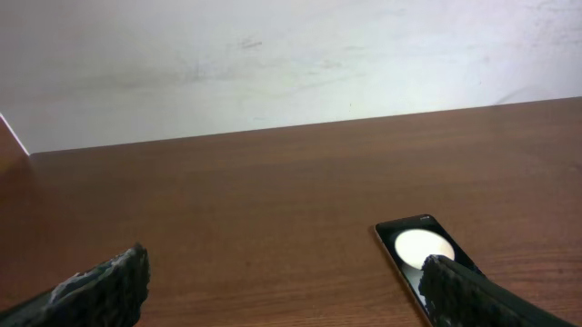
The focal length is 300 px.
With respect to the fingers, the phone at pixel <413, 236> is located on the right.
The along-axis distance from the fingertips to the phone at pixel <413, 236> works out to 18.4 centimetres.
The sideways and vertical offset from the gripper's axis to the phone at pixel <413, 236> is 13.4 centimetres right and 14.1 centimetres down.
